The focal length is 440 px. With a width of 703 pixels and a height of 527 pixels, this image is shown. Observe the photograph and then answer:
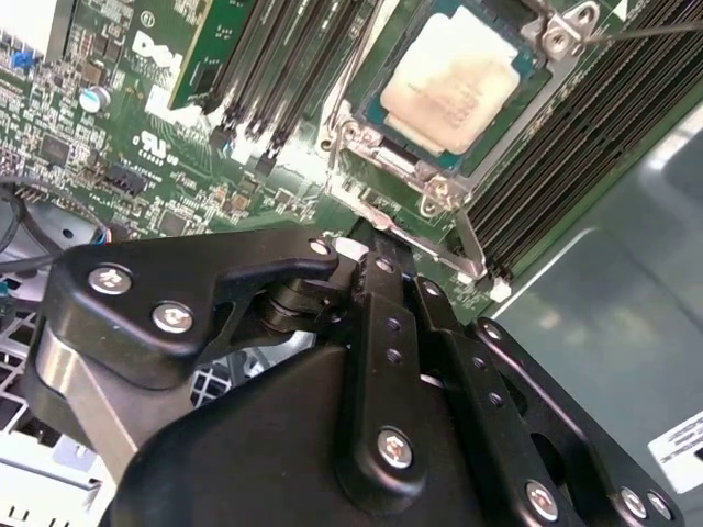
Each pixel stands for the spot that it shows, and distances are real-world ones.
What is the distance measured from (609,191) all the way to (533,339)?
0.247 ft

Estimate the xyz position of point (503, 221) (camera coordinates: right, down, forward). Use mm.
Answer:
(72, -19, 203)

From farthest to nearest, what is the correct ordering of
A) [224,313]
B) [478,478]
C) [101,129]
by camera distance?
[101,129] > [224,313] > [478,478]

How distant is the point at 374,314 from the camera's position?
0.092 meters

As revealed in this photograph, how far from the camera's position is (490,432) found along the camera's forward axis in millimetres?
74

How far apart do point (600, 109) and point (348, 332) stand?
15.2 centimetres

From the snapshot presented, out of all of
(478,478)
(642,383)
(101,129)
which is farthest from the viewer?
(101,129)

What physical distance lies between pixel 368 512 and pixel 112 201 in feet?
0.648

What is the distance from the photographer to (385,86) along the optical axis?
16.8cm

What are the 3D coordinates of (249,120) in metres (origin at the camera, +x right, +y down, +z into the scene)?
(-0.041, -0.058, 0.178)

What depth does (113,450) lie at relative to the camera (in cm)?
6.2

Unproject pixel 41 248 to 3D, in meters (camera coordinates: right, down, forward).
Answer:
(-0.149, -0.006, 0.208)

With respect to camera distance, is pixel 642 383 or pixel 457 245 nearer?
pixel 642 383

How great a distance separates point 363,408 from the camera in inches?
2.61

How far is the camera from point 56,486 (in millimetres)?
196

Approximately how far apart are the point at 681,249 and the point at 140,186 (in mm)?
222

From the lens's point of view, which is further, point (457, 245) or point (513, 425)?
point (457, 245)

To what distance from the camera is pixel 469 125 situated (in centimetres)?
17.4

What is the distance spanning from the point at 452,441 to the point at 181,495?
1.87 inches

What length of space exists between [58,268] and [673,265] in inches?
7.25

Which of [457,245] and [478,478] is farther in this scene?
[457,245]

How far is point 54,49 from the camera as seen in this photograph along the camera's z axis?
165 millimetres

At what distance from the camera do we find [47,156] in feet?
0.635
